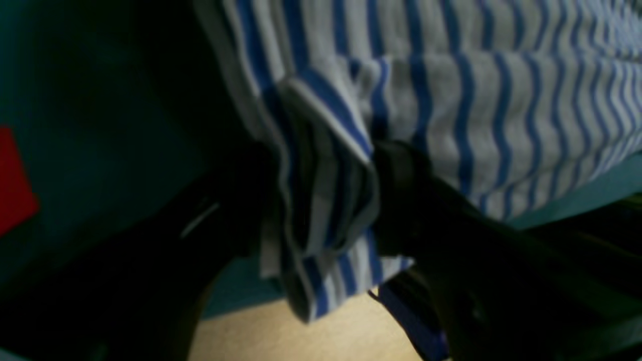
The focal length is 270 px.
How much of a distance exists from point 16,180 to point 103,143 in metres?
0.027

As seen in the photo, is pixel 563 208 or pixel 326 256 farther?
pixel 563 208

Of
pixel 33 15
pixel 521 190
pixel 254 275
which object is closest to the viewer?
pixel 33 15

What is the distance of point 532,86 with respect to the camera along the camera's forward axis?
0.137m

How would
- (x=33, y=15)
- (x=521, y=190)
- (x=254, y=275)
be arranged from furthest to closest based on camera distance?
(x=521, y=190) > (x=254, y=275) > (x=33, y=15)

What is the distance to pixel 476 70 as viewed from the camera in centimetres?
12.5

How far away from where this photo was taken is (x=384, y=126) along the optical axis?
0.118 meters

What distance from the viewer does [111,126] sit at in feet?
0.312

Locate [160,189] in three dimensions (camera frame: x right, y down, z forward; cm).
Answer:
(-6.4, 0.2, 10.4)

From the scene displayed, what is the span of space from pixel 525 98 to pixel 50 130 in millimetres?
201

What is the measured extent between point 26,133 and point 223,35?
0.236ft

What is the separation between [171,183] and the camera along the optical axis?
10.5 cm

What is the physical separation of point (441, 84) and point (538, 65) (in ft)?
0.202

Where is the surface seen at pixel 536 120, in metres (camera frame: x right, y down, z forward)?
(0.113, -0.034, 0.145)

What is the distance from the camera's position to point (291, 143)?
9.9 cm

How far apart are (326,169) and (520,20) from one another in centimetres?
12.8

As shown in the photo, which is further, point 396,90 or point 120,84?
point 396,90

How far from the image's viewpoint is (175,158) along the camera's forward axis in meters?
0.104

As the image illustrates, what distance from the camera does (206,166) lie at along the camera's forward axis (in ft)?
0.357

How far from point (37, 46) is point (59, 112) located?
2.1 cm

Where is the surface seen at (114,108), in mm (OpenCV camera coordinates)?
(-74, -26, 94)

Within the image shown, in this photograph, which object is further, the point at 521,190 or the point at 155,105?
the point at 521,190

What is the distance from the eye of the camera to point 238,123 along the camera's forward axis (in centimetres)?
10.8
